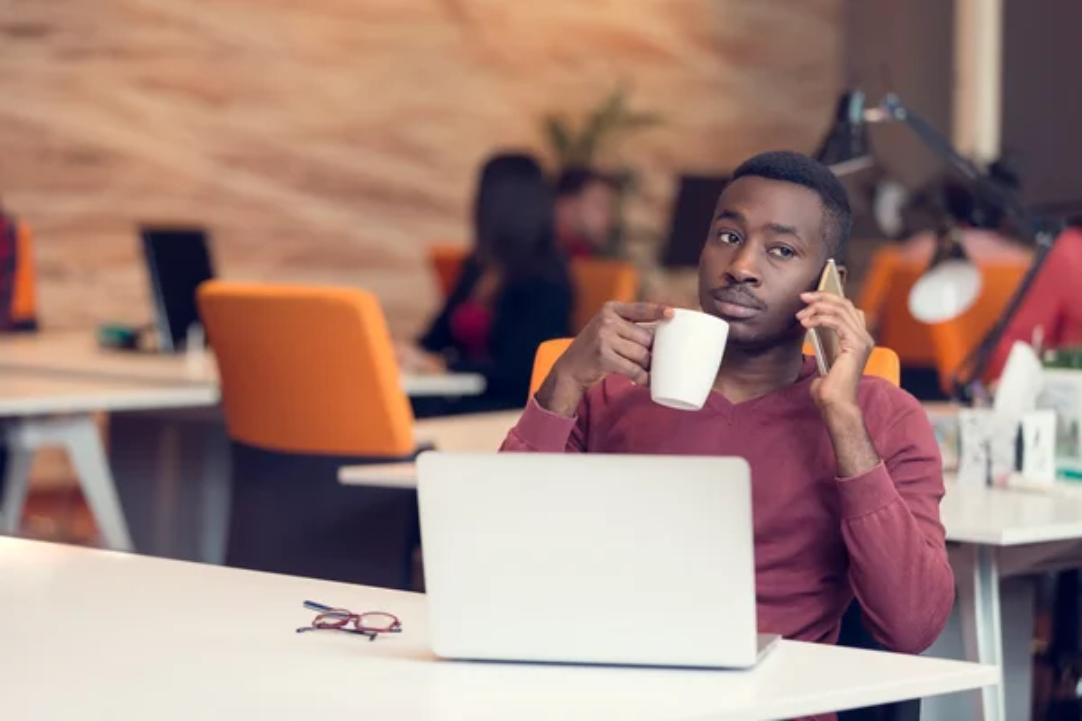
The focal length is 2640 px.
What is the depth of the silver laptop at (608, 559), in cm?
222.1
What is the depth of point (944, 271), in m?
4.432
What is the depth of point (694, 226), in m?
9.787
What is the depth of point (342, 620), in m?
2.539
